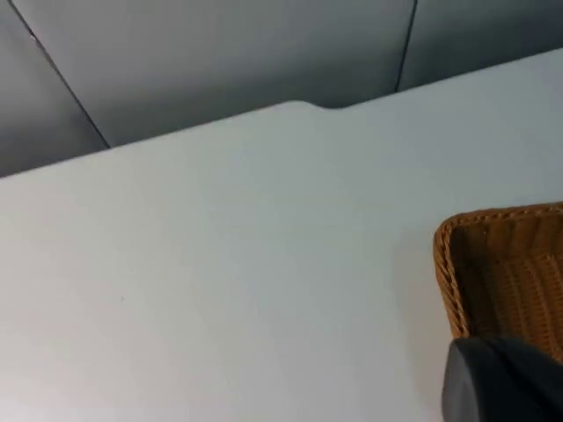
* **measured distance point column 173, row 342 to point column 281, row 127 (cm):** 27.6
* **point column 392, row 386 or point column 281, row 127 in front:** point column 392, row 386
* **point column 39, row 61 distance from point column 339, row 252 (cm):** 38.1
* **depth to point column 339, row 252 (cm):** 57.6
